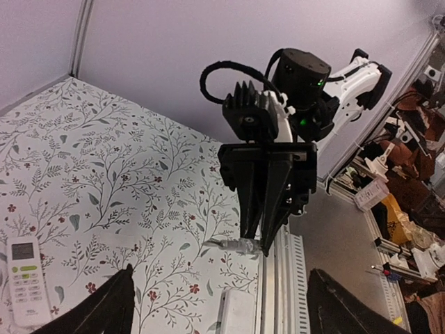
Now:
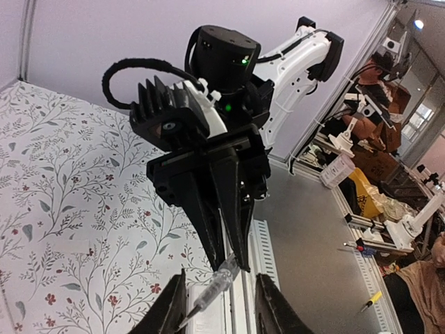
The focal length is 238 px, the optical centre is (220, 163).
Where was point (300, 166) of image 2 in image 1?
[336, 187]
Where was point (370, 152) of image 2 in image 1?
[403, 179]
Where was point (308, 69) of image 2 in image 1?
[357, 97]
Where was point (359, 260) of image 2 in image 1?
[384, 284]
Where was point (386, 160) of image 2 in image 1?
[418, 188]
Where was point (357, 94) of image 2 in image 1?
[396, 119]
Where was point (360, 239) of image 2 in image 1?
[387, 264]
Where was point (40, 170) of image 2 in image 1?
[91, 164]
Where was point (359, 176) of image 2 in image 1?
[391, 201]
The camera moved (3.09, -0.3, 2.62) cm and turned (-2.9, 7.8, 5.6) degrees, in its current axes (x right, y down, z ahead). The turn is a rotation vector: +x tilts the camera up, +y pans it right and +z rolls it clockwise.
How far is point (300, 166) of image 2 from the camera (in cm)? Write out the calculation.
Match in image 1: (336, 187)
Lens distortion: too large to triangulate
Estimated depth ≈ 89.7 cm
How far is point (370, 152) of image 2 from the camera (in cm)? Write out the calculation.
Match in image 1: (403, 179)
Lens distortion: too large to triangulate
Estimated depth ≈ 318.9 cm
